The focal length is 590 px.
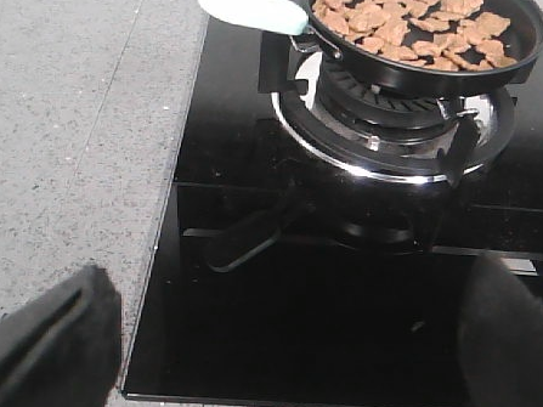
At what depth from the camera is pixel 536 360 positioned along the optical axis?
0.087m

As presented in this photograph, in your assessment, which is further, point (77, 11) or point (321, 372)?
point (77, 11)

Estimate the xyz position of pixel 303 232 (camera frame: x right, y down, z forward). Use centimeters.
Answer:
(1.9, 1.8, 36.0)

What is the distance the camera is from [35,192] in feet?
1.222

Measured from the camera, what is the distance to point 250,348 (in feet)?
1.008

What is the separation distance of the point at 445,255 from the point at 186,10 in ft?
1.054

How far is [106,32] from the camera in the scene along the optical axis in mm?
495

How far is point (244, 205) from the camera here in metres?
0.372

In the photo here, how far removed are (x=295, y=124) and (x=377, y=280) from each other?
12.8 cm

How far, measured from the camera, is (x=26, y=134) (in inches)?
15.99

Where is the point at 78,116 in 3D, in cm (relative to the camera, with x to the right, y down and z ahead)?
(-13.4, -6.1, 42.3)

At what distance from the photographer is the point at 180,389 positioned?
0.291 metres

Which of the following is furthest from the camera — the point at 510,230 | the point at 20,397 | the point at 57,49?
the point at 57,49

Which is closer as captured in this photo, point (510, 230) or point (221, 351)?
point (221, 351)

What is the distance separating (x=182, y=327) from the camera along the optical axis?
1.028 ft

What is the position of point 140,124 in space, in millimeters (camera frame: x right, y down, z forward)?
(-91, -55, 422)

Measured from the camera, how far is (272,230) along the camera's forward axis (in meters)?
0.360

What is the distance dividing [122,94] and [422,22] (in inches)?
8.69

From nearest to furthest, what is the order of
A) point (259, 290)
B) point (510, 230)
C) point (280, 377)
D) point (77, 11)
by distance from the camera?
1. point (280, 377)
2. point (259, 290)
3. point (510, 230)
4. point (77, 11)

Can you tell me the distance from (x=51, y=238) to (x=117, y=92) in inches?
5.41

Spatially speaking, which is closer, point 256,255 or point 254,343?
point 254,343

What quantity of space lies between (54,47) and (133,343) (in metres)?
0.273
